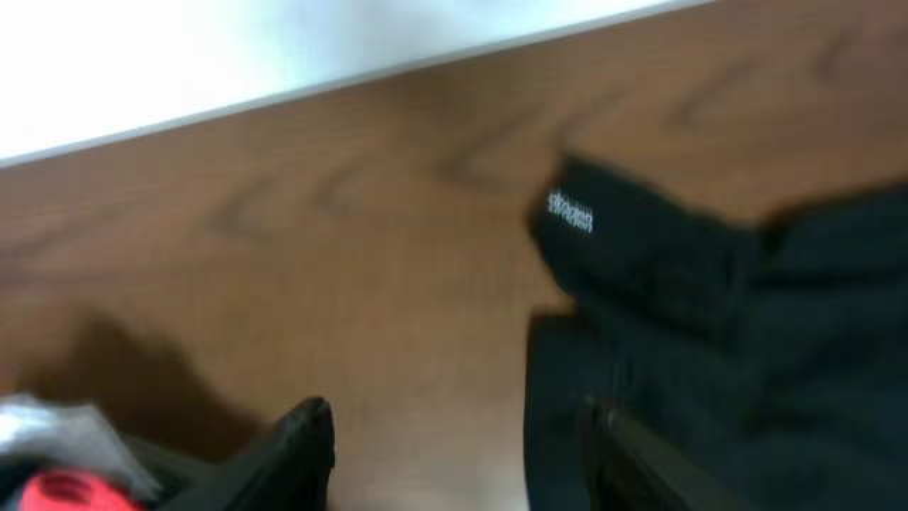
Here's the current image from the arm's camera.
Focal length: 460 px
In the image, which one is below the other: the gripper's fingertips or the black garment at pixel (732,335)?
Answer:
The gripper's fingertips.
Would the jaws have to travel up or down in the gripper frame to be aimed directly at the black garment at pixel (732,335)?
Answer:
Down.
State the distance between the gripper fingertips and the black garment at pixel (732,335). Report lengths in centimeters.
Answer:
33.4 cm.
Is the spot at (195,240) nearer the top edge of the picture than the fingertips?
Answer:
Yes.
